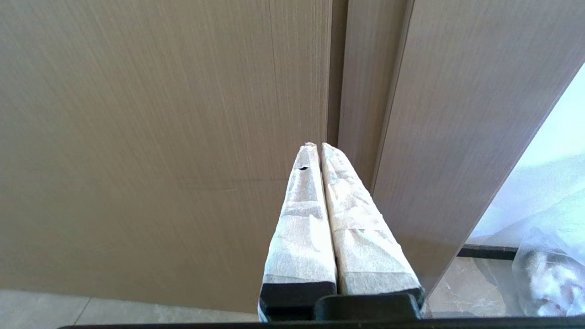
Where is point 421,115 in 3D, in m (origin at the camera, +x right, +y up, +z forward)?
(0.161, 0.067, 0.373)

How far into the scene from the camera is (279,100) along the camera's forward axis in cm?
31.5

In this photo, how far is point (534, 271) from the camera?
0.781 meters

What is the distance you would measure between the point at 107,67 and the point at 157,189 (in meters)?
0.190

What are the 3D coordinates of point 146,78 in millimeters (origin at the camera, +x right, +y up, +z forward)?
(-152, 93, 309)

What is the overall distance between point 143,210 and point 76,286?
0.459m

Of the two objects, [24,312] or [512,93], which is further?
[24,312]

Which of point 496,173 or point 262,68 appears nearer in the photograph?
point 262,68

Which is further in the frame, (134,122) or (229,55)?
(134,122)

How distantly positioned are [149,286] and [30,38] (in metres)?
0.577

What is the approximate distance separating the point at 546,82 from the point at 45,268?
977mm

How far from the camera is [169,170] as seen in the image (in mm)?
405

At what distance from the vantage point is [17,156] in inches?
16.29

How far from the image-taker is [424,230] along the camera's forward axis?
1.751 feet

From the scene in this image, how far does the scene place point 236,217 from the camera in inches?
18.39

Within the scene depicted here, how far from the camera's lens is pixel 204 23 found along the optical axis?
267 mm

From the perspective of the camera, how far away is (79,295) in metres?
0.778
